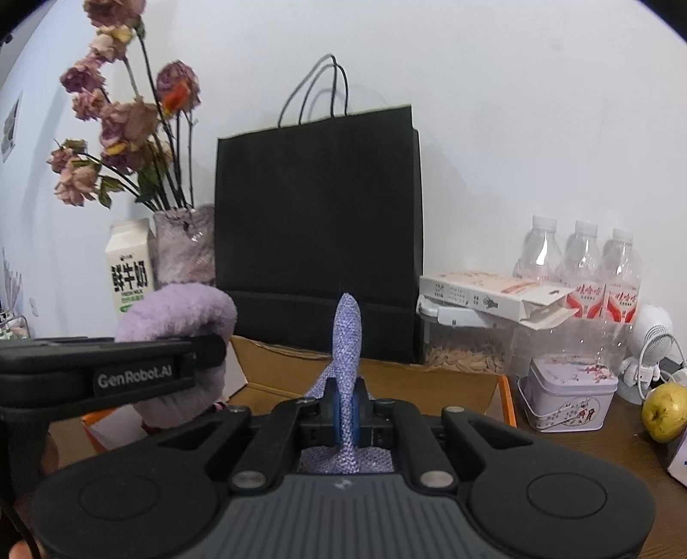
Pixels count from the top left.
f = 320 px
Q1. Which is further off, the woven purple cloth at 347,344 or the open cardboard box at 387,379?
A1. The open cardboard box.

Q2. How far off is the woven purple cloth at 347,344 from the open cardboard box at 387,379?
A2. 194 millimetres.

Q3. Please tell me the depth of the surface at 176,293 as seen from the camera.
A3. 163 millimetres.

Q4. Find the depth of the surface at 272,453.
A4. 65 millimetres.

